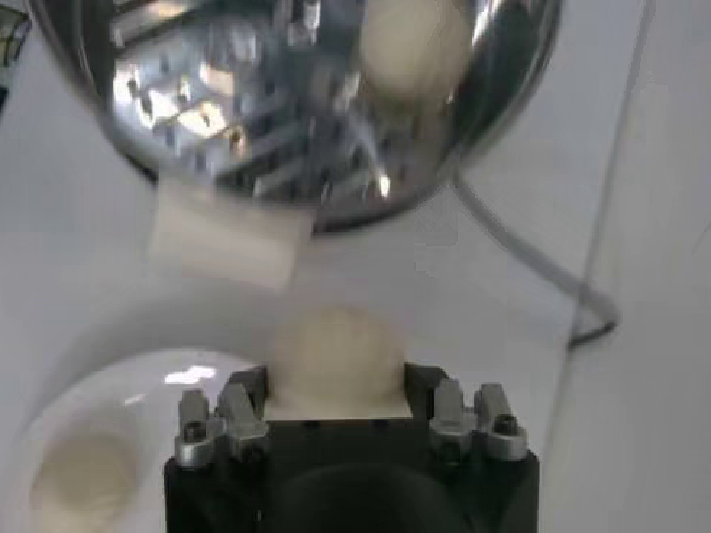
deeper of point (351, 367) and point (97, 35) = point (97, 35)
